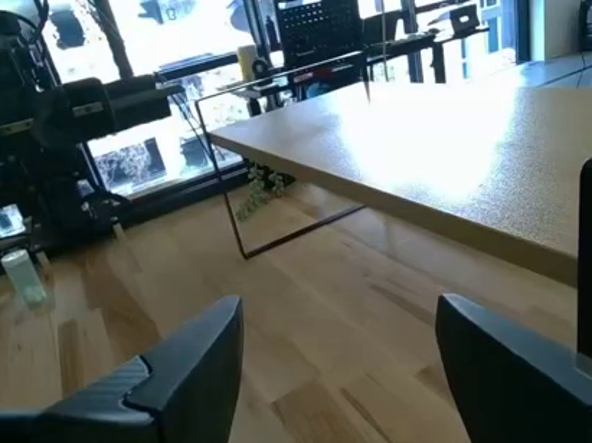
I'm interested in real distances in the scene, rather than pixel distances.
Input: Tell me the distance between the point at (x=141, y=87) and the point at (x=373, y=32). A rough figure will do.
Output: 1931 mm
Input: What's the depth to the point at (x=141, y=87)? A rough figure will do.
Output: 1124 mm
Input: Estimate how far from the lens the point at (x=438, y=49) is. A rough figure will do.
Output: 3214 mm
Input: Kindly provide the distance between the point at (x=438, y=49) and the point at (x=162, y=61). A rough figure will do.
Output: 1923 mm
